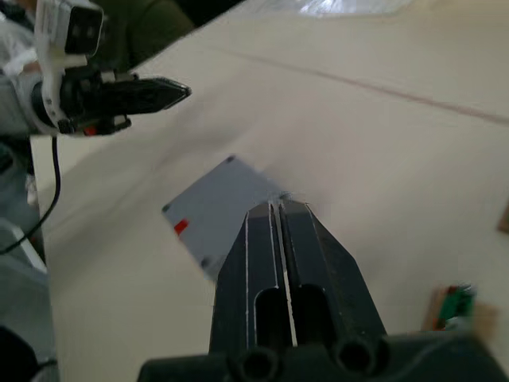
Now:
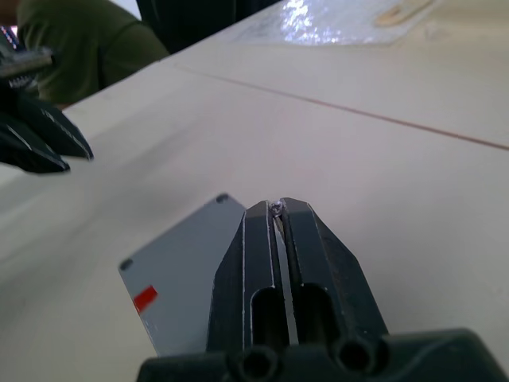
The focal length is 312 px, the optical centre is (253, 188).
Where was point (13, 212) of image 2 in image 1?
[76, 174]
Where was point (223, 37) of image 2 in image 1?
[242, 11]
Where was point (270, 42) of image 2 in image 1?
[285, 15]
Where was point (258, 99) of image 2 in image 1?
[270, 73]
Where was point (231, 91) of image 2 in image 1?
[247, 66]
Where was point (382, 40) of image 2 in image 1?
[388, 9]
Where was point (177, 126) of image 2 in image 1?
[201, 99]
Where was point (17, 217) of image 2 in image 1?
[81, 178]
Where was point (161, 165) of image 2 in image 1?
[189, 134]
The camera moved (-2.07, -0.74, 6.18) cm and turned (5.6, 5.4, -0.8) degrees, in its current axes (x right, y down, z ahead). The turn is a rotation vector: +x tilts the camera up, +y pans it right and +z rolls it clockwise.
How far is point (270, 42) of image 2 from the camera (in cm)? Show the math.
In image 1: (285, 15)
Lens distortion: small
Without the rotation = (285, 15) rotated by (-5.6, -5.4, 0.8) degrees = (257, 54)
Shift in x = 257 - 270 = -13 px
Pixels from centre = 257 - 253 = 4 px
Depth = (focal length × move right - pixels from centre × move ahead) / shift = (312 × (-2.07) - 4 × 6.18) / (-13) = (-645.84 - 24.72) / (-13) = -670.56 / (-13) = 51.6 cm
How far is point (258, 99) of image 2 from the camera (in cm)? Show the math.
In image 1: (270, 73)
Lens distortion: small
Without the rotation = (270, 73) rotated by (-5.6, -5.4, 0.8) degrees = (242, 107)
Shift in x = 242 - 258 = -16 px
Pixels from centre = 242 - 253 = -11 px
Depth = (focal length × move right - pixels from centre × move ahead) / shift = (312 × (-2.07) - (-11) × 6.18) / (-16) = (-645.84 - (-67.98)) / (-16) = -577.86 / (-16) = 36.1 cm
